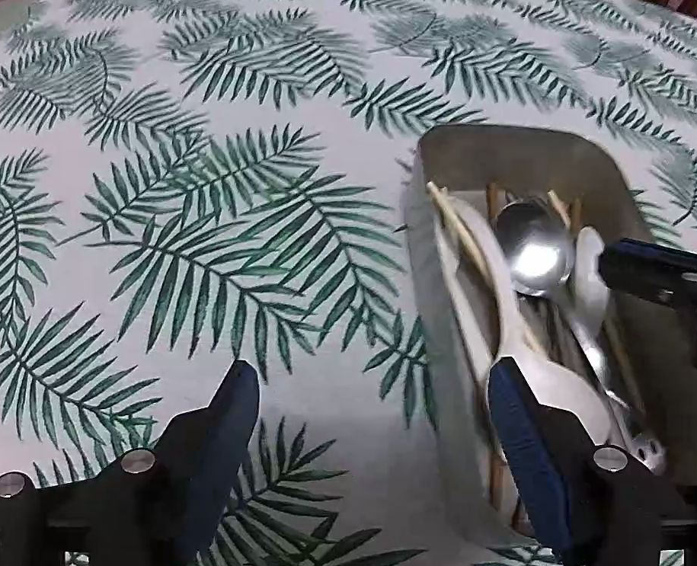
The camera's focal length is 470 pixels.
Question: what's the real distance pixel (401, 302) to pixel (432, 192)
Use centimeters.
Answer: approx 6.2 centimeters

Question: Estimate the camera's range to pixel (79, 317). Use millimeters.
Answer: It's about 229 millimeters away.

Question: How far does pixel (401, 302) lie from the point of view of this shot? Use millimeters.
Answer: Its depth is about 244 millimeters.

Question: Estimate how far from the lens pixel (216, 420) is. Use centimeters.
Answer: Roughly 9.5 centimeters from the viewpoint.

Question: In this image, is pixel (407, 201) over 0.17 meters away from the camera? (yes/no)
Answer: yes

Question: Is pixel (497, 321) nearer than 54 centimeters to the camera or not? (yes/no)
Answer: yes

